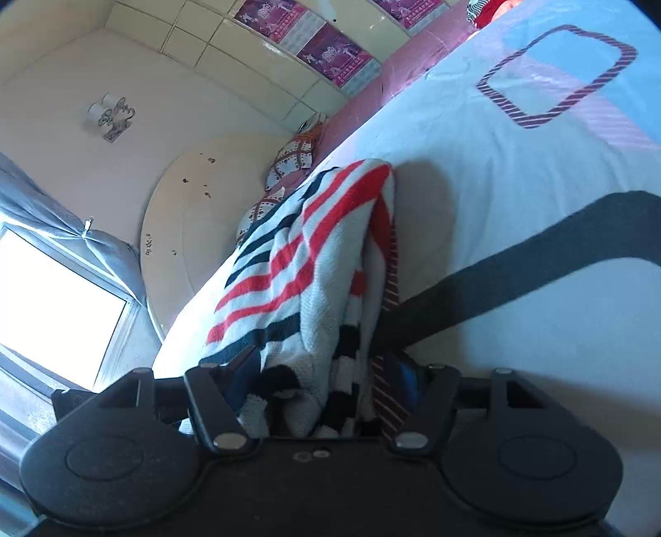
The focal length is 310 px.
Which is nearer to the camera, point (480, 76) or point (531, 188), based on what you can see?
point (531, 188)

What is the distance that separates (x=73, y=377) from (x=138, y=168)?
47.24 inches

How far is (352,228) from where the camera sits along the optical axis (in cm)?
14.7

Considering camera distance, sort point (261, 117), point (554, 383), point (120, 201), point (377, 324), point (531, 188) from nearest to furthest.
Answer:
point (554, 383), point (531, 188), point (377, 324), point (120, 201), point (261, 117)

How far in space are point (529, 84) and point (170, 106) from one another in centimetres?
234.5

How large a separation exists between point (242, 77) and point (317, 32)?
737 mm

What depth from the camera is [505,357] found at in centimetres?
10.4

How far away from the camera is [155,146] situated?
1603mm

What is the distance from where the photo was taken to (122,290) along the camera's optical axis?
1.262 m

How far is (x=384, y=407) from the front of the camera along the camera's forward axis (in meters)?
0.121

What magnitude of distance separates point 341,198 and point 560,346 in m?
0.131

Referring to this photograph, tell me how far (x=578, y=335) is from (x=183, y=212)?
170.4cm

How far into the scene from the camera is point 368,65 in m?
1.920

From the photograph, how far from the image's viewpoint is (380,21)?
1.606 metres

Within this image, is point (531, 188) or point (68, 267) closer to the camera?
point (531, 188)

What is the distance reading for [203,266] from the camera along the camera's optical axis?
1.481m

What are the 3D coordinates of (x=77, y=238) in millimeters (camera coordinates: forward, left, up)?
(1087, 1149, 206)

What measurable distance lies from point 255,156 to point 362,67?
3.585 ft

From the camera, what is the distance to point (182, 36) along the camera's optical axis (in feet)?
5.708

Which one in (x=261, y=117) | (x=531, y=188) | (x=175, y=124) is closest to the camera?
(x=531, y=188)

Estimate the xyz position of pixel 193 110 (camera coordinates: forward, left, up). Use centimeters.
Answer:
(189.1, 96.9, 128.6)

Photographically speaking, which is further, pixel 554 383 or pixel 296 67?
pixel 296 67

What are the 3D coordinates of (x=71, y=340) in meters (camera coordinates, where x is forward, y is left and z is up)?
(1.038, 1.154, -0.261)
